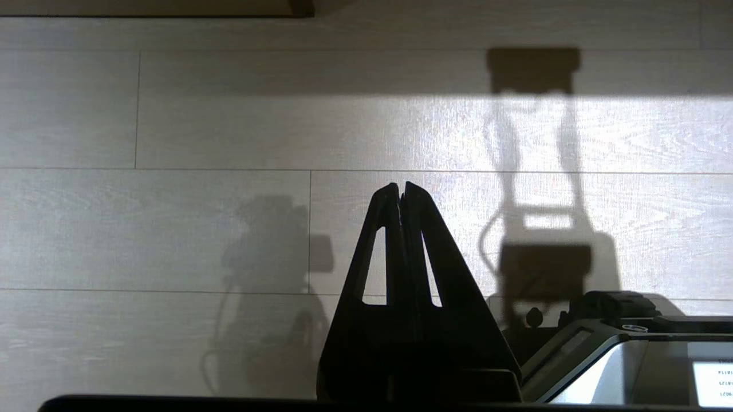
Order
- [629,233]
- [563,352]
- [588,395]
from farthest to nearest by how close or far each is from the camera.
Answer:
1. [629,233]
2. [563,352]
3. [588,395]

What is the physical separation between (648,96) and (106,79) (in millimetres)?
865

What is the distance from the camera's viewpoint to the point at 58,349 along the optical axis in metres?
0.595

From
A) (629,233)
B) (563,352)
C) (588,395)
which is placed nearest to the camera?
(588,395)

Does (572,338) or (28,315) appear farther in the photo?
(28,315)

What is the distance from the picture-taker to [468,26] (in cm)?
58.8

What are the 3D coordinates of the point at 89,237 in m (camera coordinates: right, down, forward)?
(-0.454, 0.047, 0.599)

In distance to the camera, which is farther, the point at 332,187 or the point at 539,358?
the point at 332,187

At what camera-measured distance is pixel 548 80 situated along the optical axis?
583mm

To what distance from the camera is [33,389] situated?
0.594 meters

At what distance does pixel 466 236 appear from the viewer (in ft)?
1.905

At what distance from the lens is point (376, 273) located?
22.56 inches

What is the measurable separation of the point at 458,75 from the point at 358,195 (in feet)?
0.812

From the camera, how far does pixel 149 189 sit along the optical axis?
0.598 meters

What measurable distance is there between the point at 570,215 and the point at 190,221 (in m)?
0.597

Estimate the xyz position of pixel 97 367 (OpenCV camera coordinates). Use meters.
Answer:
(-0.437, 0.255, 0.591)

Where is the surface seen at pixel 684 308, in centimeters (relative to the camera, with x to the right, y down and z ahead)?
(48.3, 15.3, 56.7)

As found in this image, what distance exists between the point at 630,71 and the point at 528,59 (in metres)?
0.159

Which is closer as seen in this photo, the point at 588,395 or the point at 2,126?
the point at 588,395

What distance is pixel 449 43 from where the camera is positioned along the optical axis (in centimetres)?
58.9

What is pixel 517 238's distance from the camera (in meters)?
0.578

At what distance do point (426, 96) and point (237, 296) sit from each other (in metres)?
0.434

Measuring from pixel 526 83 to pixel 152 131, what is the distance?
0.601m
